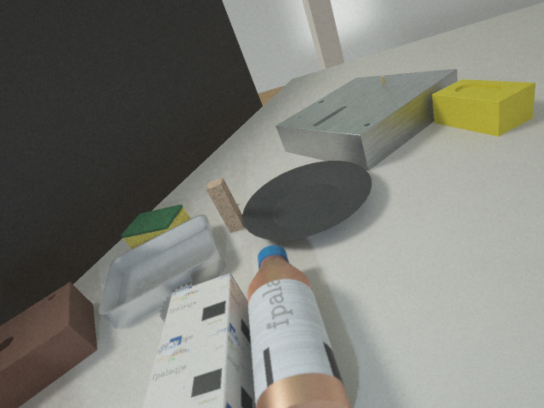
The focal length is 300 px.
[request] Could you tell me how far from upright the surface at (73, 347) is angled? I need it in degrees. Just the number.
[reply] 0
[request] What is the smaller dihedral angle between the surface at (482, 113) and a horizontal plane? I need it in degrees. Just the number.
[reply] 90
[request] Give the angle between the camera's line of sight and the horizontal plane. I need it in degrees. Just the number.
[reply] 30
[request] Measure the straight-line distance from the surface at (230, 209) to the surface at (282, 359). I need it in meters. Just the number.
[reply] 0.242
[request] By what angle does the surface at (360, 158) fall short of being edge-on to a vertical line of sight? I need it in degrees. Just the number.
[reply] 0
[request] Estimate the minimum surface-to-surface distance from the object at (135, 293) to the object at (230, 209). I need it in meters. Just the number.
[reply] 0.019
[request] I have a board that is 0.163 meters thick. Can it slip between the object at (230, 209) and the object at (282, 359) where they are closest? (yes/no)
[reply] no
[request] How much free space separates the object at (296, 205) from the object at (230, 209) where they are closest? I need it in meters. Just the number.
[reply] 0.004
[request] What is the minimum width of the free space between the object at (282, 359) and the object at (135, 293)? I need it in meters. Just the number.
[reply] 0.067
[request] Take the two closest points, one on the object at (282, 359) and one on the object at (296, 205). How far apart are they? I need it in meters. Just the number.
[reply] 0.027
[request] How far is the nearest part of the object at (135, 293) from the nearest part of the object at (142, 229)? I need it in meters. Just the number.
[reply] 0.004
